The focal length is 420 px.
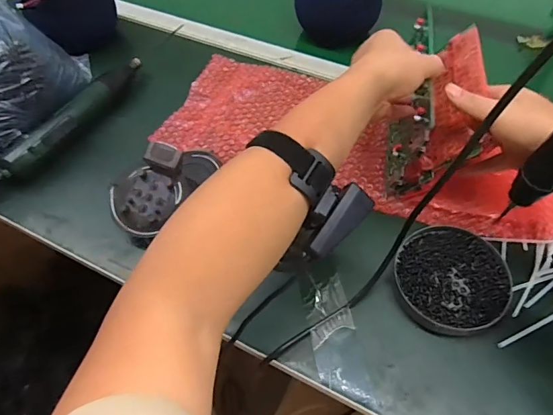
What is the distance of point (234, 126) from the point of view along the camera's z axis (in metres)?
0.57

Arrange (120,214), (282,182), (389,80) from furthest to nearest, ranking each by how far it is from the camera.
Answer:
(120,214) > (389,80) > (282,182)

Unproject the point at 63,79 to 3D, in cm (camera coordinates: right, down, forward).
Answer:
(-29.1, -17.5, 58.0)

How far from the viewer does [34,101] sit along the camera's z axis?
1.777ft

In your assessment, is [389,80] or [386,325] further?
[386,325]

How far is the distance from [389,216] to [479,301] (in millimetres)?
128

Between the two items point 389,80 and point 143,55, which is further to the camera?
point 143,55

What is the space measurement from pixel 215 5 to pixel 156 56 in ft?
0.66

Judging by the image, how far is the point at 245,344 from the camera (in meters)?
0.41

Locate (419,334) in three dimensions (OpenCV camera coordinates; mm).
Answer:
(140, 124, 403)

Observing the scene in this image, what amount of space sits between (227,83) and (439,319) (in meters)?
0.43

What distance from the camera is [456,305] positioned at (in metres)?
0.41

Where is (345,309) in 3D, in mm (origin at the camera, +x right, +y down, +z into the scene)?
(70, 103, 417)

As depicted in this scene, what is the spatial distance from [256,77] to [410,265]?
0.36 meters

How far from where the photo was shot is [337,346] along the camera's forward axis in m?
0.40

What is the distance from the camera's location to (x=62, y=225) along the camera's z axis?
1.623 feet

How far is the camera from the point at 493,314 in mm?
400

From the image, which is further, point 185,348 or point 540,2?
point 540,2

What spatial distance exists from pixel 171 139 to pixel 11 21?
0.22 m

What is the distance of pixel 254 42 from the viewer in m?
0.70

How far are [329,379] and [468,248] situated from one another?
0.20m

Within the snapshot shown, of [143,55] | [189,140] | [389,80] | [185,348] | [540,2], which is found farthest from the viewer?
[540,2]

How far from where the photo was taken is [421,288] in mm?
415
